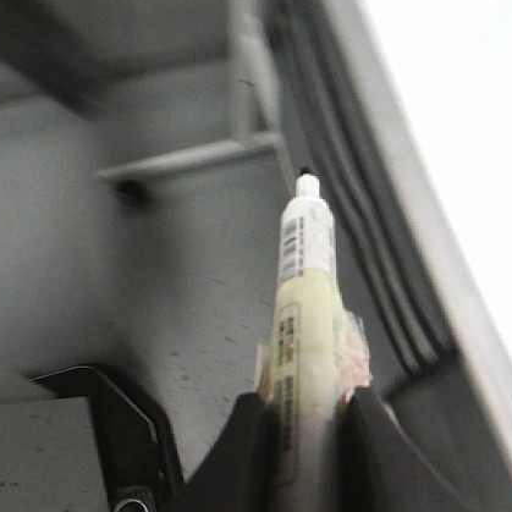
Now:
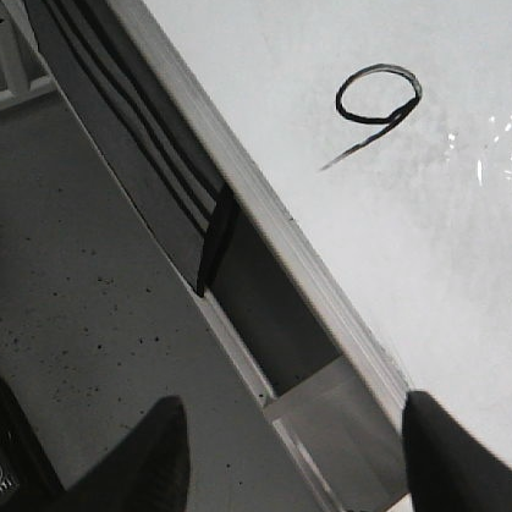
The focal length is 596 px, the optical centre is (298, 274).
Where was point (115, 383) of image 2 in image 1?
hidden
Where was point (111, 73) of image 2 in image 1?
[350, 188]
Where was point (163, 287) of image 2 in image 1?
hidden
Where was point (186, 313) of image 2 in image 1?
hidden
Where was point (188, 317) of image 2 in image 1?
hidden
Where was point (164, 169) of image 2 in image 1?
[381, 294]
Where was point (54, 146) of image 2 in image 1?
[260, 196]
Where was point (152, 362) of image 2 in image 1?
hidden
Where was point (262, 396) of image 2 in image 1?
out of view
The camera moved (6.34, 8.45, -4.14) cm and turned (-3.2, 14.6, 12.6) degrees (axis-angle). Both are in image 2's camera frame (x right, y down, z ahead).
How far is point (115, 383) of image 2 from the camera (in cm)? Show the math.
Match in image 1: hidden, so can't triangulate
Estimated depth ≈ 108.7 cm
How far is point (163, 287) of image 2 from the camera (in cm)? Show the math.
Match in image 1: hidden, so can't triangulate
Estimated depth ≈ 117.1 cm
